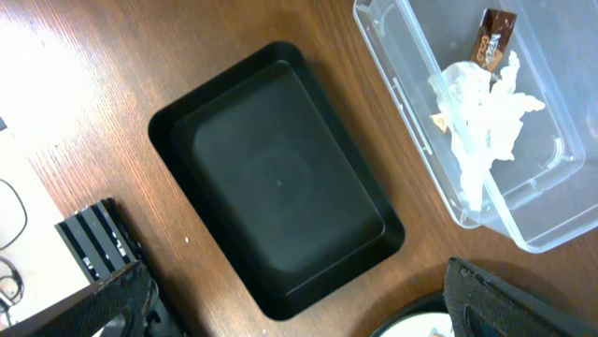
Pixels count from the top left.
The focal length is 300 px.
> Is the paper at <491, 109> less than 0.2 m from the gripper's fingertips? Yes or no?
no
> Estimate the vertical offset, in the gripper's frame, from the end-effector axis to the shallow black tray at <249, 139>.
Go 5.5 cm down.
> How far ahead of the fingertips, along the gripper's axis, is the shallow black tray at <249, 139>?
27.2 cm.
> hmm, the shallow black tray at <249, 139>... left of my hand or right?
Left, no doubt.
